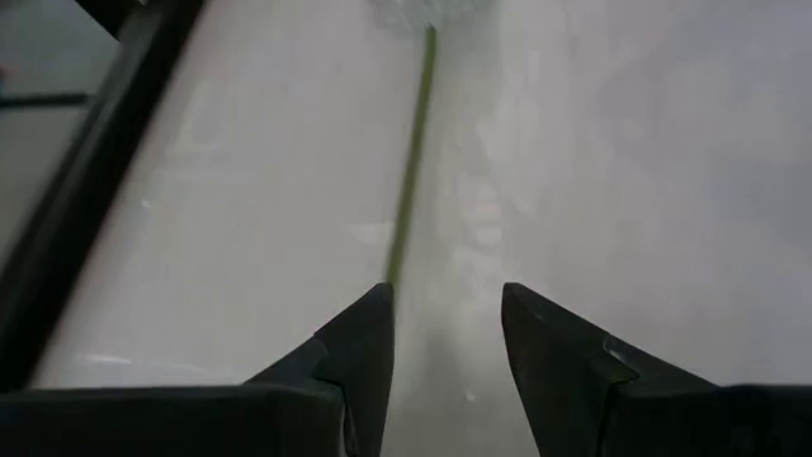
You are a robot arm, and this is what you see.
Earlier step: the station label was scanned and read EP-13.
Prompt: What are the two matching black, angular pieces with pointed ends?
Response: They are the jaws of the gripper.

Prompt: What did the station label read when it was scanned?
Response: The station label read EP-13.

Prompt: How far from the camera would you say the green stem at (409, 179) is? Report lengths in cm.
Response: Approximately 16.2 centimeters

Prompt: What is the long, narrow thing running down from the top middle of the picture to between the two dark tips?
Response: Stem

Prompt: Horizontal and vertical move so the jaws point at the green stem at (409, 179)? Report lengths in cm.
Response: Left: 1.1 centimeters, up: 2.0 centimeters

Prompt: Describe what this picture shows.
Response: A black gripper is open over a pale, shiny surface with a thin green stem ahead of it and a black bar along the left side.

